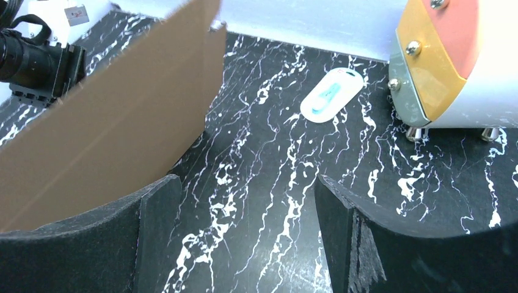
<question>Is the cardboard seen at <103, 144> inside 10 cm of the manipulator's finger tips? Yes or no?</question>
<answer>no</answer>
